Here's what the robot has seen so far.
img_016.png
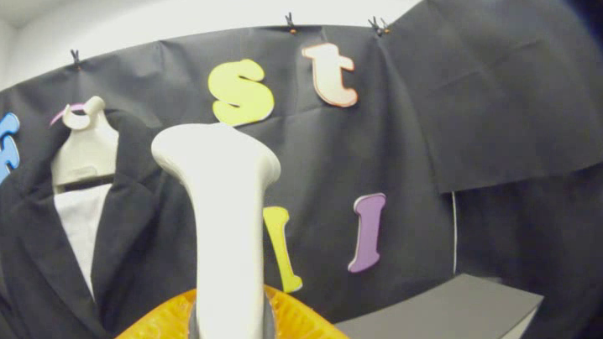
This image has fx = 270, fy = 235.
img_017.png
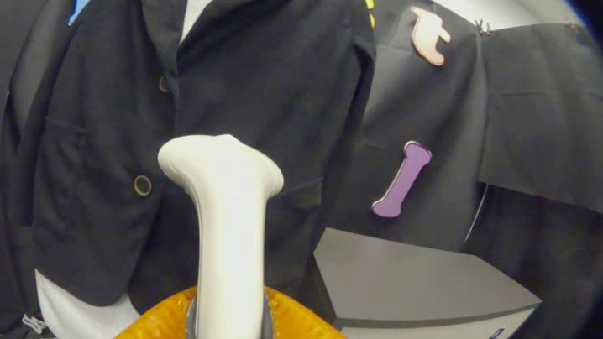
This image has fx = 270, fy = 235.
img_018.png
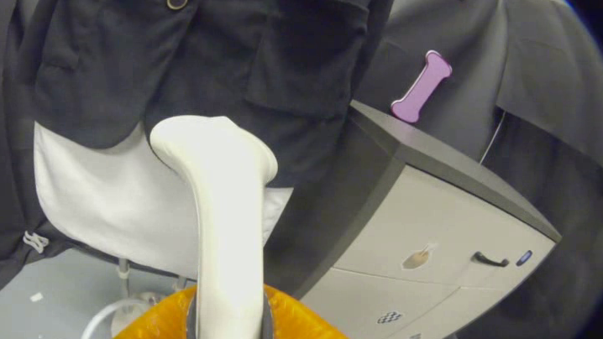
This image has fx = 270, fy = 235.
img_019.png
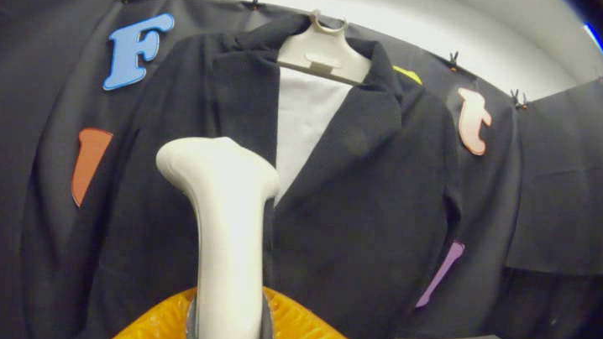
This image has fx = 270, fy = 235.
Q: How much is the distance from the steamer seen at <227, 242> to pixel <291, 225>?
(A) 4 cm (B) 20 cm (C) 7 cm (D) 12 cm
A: (D) 12 cm
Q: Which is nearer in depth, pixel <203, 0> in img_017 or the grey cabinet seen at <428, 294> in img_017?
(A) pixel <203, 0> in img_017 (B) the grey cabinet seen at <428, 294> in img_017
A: (A) pixel <203, 0> in img_017
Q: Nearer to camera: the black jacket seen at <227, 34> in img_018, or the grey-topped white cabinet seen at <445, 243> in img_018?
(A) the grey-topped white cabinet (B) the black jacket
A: (B) the black jacket
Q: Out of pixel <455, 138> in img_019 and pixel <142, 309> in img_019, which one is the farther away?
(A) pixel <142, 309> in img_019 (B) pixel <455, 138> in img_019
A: (B) pixel <455, 138> in img_019
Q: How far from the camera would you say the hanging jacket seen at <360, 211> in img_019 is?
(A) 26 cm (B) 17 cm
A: (A) 26 cm
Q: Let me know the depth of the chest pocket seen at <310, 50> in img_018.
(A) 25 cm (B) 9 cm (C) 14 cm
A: (A) 25 cm
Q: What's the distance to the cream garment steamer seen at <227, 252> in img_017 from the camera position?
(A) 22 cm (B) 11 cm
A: (B) 11 cm
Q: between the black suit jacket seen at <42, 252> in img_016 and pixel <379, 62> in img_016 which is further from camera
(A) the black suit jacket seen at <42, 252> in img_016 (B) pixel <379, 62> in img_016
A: (B) pixel <379, 62> in img_016
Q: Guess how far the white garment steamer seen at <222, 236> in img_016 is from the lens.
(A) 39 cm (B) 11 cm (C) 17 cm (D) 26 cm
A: (B) 11 cm
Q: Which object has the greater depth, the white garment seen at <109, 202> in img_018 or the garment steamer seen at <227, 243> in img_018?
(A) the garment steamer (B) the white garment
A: (B) the white garment
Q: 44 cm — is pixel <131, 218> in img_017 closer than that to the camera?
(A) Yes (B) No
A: (A) Yes
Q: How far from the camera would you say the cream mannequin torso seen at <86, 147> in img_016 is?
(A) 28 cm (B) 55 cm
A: (A) 28 cm
